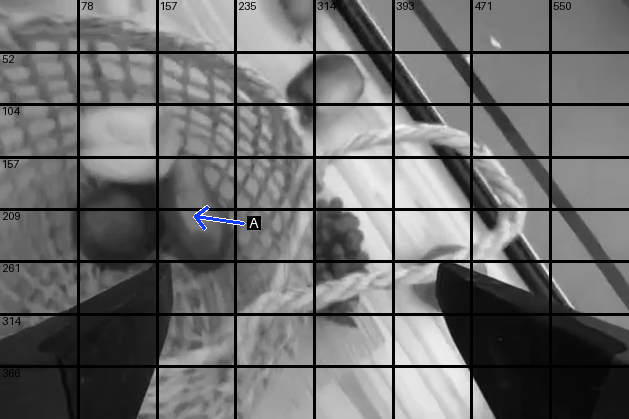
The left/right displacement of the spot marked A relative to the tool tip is 8.4 cm to the left.
